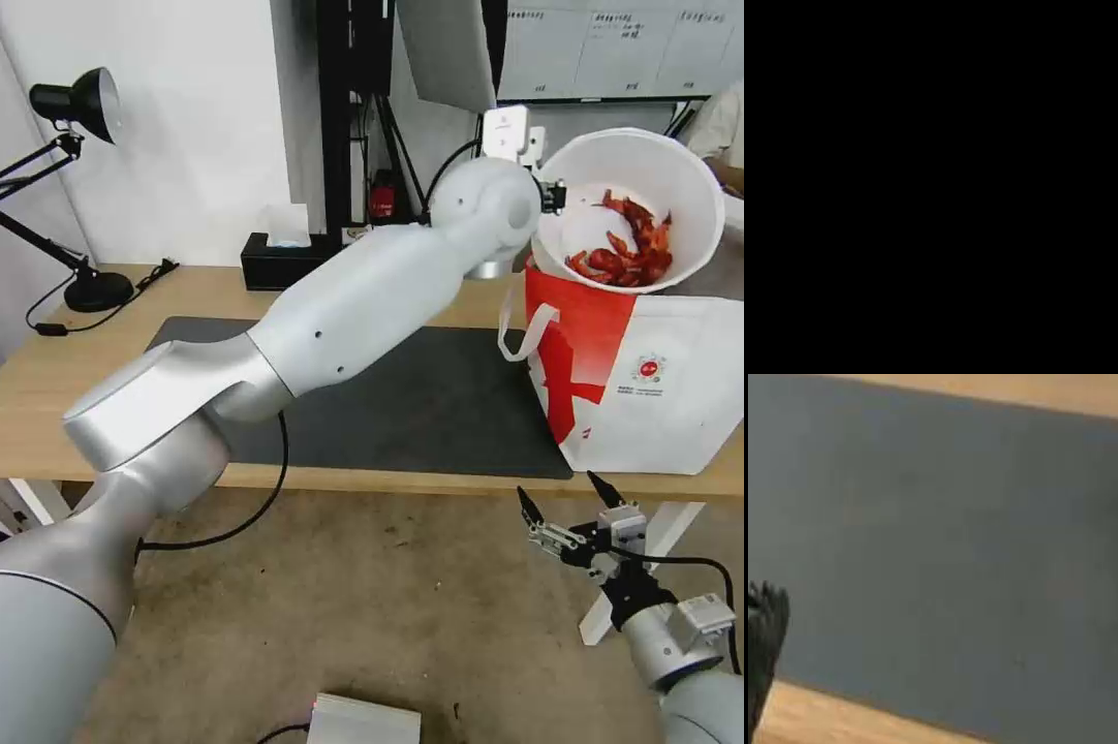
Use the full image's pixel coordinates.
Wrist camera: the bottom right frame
- Quick one: the surface at (998, 383) nearer the lens than the surface at (883, 462)?
- No.
- Measure the straight-line distance from the dark mat near (767, 480) to the surface at (1063, 387). (Unit: m)
- Approximately 0.370 m.
- does the dark mat near (767, 480) exceed 0.6 m in distance from the camera
- No.
